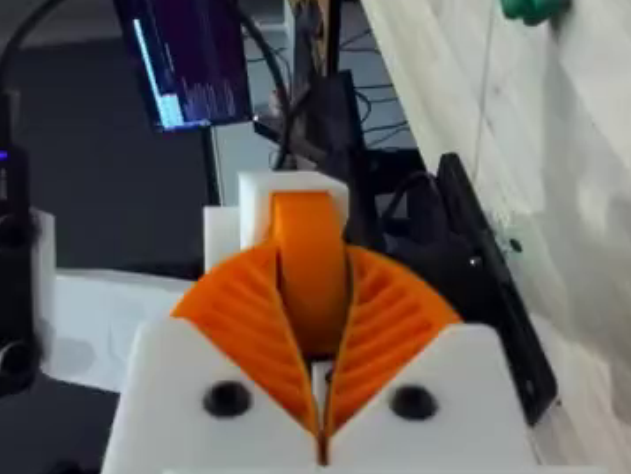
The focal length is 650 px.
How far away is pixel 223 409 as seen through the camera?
141 mm

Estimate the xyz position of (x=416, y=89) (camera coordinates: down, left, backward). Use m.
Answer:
(-0.134, -0.091, -0.586)

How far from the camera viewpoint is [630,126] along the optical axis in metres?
0.28

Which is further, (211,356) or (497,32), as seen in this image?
(497,32)

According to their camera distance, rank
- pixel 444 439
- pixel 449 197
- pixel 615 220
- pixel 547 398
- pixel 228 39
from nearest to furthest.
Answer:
1. pixel 444 439
2. pixel 615 220
3. pixel 547 398
4. pixel 449 197
5. pixel 228 39

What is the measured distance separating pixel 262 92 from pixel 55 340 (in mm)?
2291

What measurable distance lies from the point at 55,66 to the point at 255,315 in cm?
387.4

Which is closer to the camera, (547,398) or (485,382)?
(485,382)

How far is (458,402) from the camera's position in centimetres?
13.7

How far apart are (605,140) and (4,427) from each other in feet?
7.77

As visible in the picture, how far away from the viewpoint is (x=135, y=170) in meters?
3.16

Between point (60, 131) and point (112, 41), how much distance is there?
76.9cm

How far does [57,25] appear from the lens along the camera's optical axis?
364.1 cm

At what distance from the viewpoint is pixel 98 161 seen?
125.33 inches

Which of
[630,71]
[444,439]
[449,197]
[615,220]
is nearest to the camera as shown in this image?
[444,439]

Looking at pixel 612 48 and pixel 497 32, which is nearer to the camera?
pixel 612 48

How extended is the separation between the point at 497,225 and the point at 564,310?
9.3 centimetres

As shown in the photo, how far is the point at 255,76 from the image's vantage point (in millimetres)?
2467

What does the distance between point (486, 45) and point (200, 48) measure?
200.9 centimetres

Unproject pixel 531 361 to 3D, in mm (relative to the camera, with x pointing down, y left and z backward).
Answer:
(76, -132, -400)

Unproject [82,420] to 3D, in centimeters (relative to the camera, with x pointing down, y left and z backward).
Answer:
(63.6, 81.1, -224.6)

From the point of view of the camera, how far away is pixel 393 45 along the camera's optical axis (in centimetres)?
63.8

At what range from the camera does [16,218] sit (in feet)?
1.07
